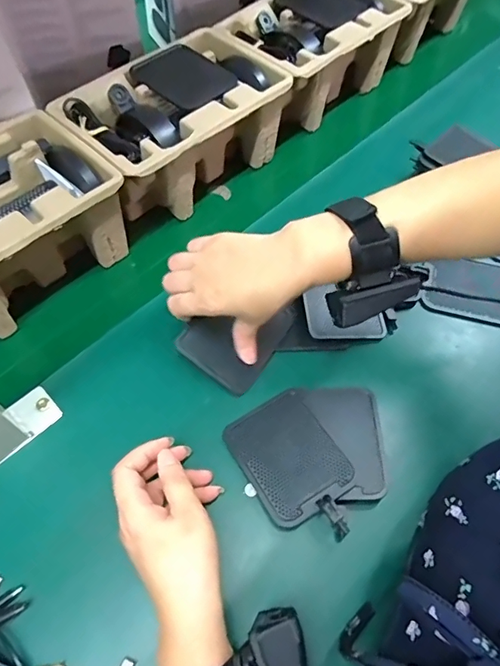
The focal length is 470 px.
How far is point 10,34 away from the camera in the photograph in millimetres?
520

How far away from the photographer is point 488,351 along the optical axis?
1.501 ft

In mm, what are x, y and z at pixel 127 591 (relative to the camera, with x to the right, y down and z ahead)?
(-93, 197, 354)

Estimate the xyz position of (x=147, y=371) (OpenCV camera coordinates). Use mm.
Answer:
(-102, 38, 463)

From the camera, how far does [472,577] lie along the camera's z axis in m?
0.218

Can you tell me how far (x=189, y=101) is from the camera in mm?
489

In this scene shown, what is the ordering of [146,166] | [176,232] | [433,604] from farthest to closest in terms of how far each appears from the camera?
1. [176,232]
2. [146,166]
3. [433,604]

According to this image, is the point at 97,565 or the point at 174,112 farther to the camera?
the point at 174,112

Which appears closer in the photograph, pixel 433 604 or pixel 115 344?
pixel 433 604

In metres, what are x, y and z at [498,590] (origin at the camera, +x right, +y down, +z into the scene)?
(0.109, 0.113, 0.205)

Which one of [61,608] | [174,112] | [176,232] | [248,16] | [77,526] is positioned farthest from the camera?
[248,16]

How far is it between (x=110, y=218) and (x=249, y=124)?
204 millimetres

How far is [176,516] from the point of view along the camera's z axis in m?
0.306

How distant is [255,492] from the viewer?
0.375 m

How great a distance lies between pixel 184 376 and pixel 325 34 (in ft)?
1.454

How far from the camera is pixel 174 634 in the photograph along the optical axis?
0.910ft

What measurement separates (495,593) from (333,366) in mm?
267

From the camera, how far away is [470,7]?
1049mm

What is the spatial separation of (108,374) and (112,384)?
0.010 meters

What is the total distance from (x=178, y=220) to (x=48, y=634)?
40.9cm

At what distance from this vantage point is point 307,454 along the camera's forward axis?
38.4 cm

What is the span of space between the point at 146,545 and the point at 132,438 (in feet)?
0.483
